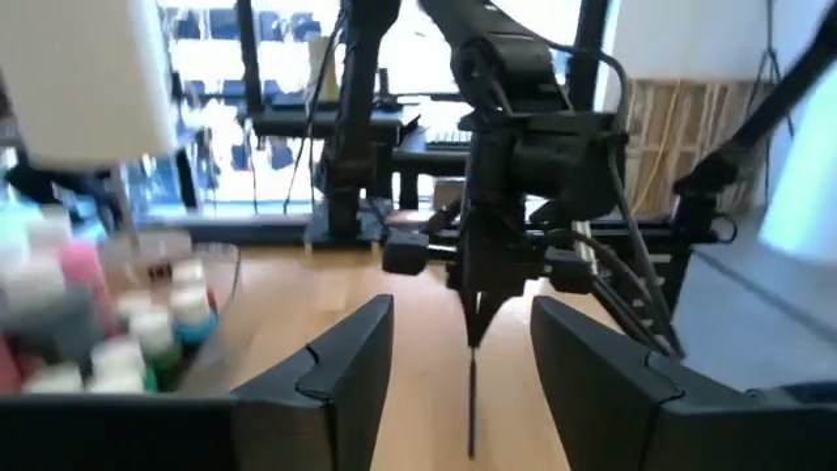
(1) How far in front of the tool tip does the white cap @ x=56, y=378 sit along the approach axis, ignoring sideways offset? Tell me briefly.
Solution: About 0.114 m.
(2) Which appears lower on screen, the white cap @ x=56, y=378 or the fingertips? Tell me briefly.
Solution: In the 2D image, the white cap @ x=56, y=378 appears lower than the fingertips.
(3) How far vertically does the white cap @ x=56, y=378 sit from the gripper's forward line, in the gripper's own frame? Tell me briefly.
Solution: Nudge it 0.112 m down.
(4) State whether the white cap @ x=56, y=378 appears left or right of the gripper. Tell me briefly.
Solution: left
